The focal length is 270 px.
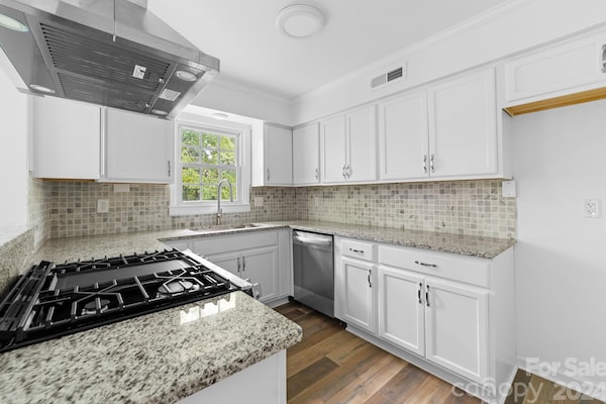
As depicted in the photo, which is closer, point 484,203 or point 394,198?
point 484,203

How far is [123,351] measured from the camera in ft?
1.96

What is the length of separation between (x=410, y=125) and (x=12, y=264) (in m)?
2.46

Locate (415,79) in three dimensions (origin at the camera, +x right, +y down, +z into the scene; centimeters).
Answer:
(91, -99, 216)

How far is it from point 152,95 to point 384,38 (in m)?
1.73

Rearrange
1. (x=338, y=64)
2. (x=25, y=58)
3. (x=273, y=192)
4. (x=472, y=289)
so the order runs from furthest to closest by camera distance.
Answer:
(x=273, y=192)
(x=338, y=64)
(x=472, y=289)
(x=25, y=58)

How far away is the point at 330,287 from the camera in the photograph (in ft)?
8.33

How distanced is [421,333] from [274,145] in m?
2.46

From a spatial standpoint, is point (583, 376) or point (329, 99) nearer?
point (583, 376)

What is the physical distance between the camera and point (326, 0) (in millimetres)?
1680

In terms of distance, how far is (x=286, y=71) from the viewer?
2.62 metres

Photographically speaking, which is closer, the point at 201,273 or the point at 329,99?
the point at 201,273

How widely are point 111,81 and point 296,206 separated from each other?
2.87 m

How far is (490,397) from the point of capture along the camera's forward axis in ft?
5.22

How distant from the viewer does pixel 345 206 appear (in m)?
3.22

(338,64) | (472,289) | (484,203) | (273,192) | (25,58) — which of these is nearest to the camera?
(25,58)

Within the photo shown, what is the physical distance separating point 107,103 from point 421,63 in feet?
7.08

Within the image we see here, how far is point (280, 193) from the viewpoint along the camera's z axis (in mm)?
3722

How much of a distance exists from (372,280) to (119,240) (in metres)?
1.99

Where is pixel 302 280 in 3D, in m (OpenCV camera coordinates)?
(0.00, 0.83, 2.87)

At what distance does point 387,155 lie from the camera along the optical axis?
7.89 ft

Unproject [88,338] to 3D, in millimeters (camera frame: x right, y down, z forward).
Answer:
(-512, 327, 652)

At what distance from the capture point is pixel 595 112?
1620 mm
